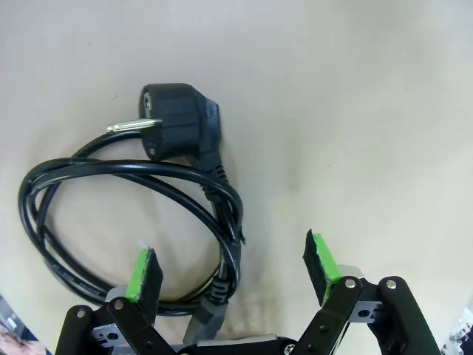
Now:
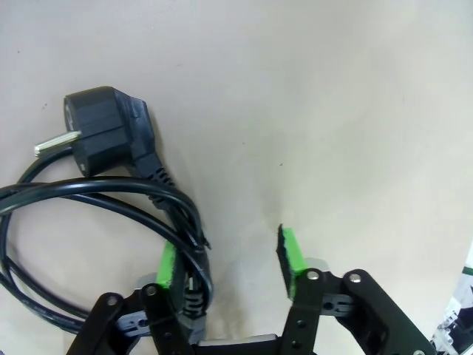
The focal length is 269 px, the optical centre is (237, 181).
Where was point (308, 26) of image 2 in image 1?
[357, 44]
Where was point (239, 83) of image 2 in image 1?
[296, 92]
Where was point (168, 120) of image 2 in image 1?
[231, 120]
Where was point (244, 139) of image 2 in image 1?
[296, 141]
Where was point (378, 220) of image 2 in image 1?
[406, 222]
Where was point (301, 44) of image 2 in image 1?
[351, 59]
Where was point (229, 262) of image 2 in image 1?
[272, 252]
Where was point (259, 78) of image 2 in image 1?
[313, 88]
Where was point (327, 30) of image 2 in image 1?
[373, 48]
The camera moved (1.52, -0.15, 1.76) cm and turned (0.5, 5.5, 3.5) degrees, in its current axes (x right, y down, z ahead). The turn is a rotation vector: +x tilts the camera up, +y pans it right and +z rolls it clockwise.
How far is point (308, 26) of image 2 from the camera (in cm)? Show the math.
Same point in image 1: (357, 44)
Lens distortion: too large to triangulate
Depth ≈ 12.6 cm
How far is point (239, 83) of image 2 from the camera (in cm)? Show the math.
Same point in image 1: (296, 92)
Lens distortion: too large to triangulate
Depth ≈ 13.1 cm
